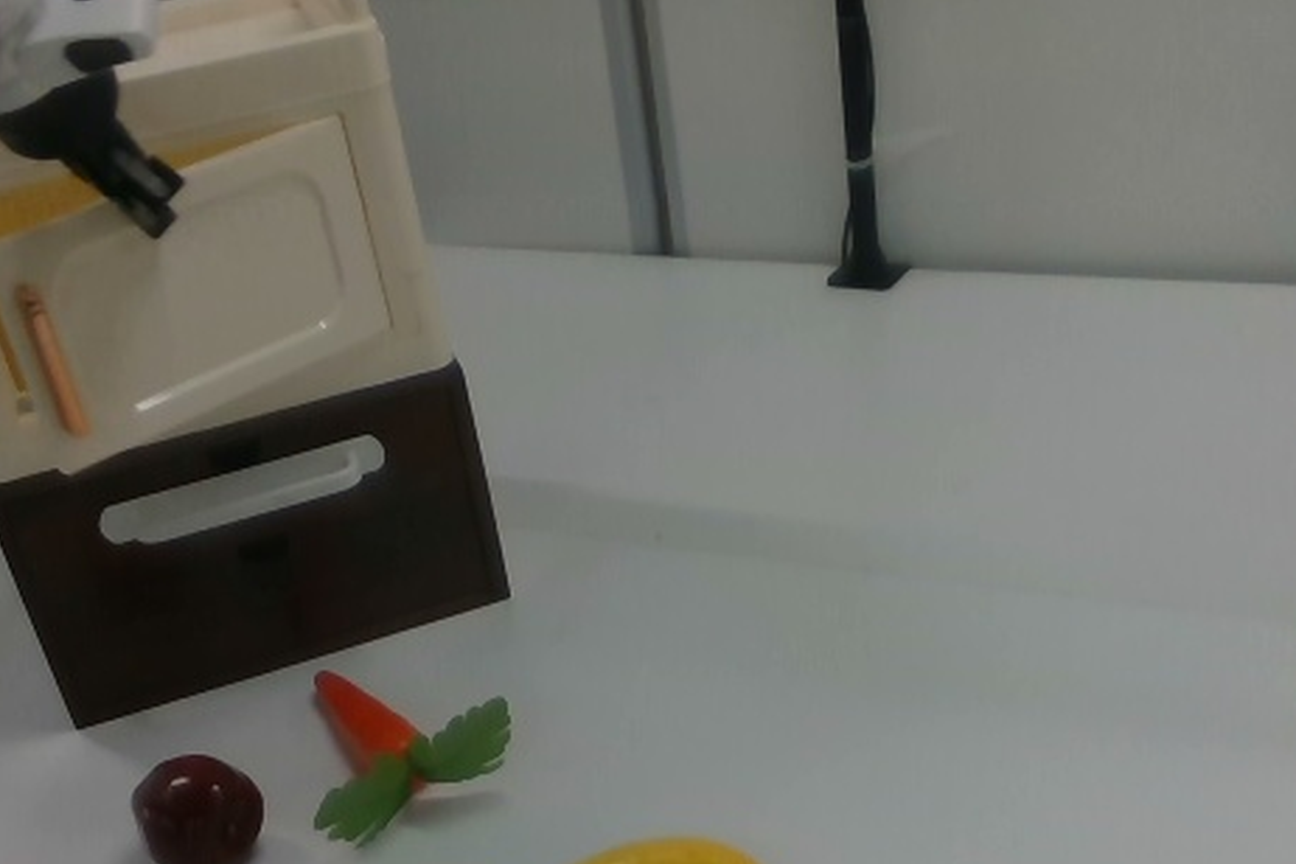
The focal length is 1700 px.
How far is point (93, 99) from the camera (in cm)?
92.2
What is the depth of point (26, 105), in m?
0.902
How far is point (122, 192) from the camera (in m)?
1.007
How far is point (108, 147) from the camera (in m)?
0.948
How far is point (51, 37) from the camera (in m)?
0.853
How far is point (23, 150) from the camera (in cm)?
93.1
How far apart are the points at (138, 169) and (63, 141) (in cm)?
4.9
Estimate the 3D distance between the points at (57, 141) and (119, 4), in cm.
9.7
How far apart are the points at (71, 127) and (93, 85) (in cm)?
2.6
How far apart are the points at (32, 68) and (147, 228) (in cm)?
19.6
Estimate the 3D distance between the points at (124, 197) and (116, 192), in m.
0.010
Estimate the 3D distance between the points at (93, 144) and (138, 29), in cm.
9.8
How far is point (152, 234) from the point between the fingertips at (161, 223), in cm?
1.5
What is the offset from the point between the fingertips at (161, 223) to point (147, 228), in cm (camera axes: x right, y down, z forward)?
-0.3, 0.8, -1.8
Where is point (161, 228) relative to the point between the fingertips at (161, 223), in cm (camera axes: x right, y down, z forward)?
0.5, 0.8, -1.8
